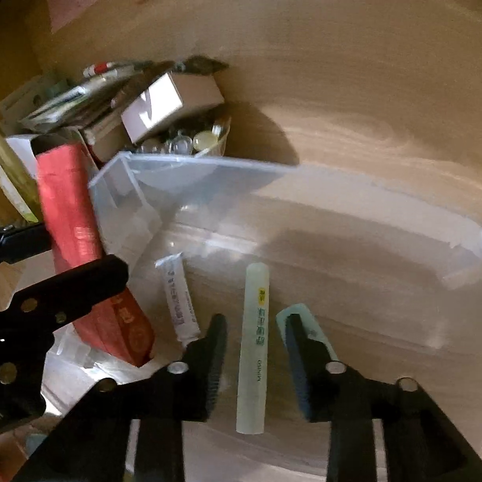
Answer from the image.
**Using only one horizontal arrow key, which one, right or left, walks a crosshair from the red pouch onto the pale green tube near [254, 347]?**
Right

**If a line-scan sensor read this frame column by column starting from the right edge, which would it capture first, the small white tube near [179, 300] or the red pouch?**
The small white tube

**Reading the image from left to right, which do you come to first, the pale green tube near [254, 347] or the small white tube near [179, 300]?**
The small white tube

